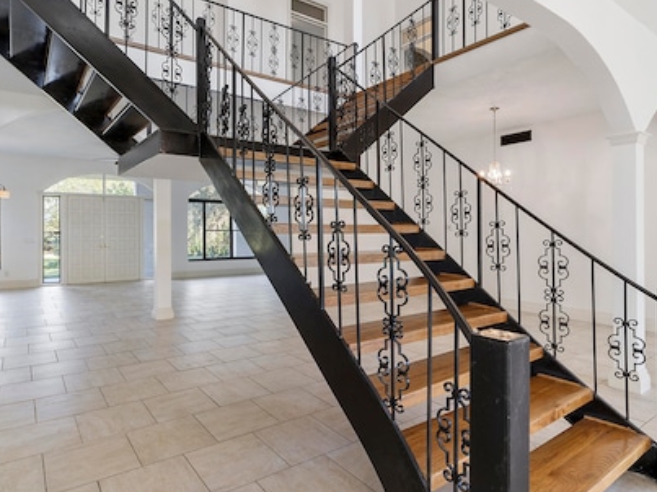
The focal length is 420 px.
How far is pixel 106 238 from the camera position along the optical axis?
381 inches

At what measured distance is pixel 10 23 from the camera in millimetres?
2752

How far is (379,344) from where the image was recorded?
2194 mm

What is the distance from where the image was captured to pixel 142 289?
345 inches

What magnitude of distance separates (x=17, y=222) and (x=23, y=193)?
25.9 inches

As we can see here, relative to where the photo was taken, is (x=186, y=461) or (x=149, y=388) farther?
(x=149, y=388)

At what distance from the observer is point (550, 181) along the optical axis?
21.0 ft

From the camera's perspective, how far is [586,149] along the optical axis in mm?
5985

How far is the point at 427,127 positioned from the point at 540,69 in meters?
2.36

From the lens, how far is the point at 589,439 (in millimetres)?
2428

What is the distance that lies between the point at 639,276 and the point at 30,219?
10420mm

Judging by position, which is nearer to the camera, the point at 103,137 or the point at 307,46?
the point at 103,137

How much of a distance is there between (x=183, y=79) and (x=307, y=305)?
377 cm

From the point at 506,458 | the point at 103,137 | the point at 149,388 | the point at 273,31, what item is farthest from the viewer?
the point at 273,31

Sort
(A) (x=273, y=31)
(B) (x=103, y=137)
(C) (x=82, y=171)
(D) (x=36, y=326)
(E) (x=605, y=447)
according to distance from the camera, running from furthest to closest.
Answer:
(C) (x=82, y=171) > (A) (x=273, y=31) > (D) (x=36, y=326) > (B) (x=103, y=137) > (E) (x=605, y=447)

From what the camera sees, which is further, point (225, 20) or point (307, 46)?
point (307, 46)

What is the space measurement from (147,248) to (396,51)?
7.91 meters

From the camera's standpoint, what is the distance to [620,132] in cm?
364

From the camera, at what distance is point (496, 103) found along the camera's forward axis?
17.3 feet

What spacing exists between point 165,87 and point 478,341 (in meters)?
4.49

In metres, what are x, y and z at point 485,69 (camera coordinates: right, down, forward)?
(1.52, -1.77, 4.19)

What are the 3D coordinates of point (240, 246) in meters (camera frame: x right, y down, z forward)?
(-2.67, -0.02, 12.03)

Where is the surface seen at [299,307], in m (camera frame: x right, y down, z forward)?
(-0.18, 0.34, 2.37)
